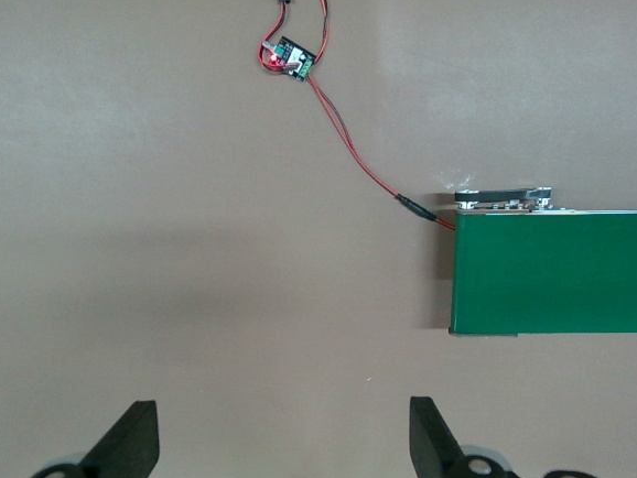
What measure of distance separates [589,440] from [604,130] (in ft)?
1.459

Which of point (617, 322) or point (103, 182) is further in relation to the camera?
point (103, 182)

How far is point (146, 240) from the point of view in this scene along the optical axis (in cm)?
58.5

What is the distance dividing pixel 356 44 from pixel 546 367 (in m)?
0.511

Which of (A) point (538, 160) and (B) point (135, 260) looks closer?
(A) point (538, 160)

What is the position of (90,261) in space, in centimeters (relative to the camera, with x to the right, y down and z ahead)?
(-32.1, 3.2, 59.4)

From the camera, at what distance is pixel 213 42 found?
20.91 inches

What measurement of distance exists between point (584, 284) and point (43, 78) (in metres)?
0.721

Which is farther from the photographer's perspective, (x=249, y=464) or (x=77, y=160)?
(x=249, y=464)

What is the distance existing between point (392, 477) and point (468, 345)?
0.243m

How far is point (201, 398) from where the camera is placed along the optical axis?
631 millimetres

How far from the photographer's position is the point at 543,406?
24.30 inches

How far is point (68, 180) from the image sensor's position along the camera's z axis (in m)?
0.571

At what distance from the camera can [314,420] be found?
24.92 inches

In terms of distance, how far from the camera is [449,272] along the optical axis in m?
0.582

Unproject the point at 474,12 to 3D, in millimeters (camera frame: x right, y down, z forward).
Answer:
(187, -272, 516)

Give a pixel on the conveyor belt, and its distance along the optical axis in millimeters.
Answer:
(558,272), 505 millimeters

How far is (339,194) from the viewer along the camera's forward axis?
565 millimetres
